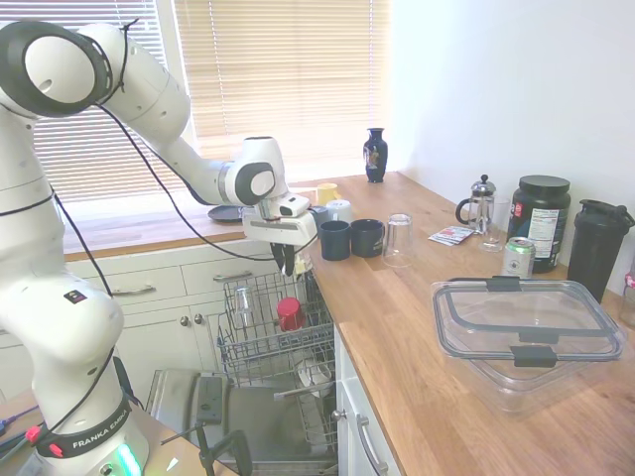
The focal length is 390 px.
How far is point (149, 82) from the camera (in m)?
0.571
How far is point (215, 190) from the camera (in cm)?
80.1
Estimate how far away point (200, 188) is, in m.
0.822
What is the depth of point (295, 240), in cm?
91.2
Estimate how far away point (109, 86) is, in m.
0.514
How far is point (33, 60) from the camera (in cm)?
41.8
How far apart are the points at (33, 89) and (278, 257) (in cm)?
62.7
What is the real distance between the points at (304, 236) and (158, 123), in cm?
39.9
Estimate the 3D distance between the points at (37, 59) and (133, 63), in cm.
14.8
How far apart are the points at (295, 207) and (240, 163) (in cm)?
15.5
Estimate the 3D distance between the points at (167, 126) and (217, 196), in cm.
21.3
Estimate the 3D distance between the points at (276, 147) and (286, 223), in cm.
17.5
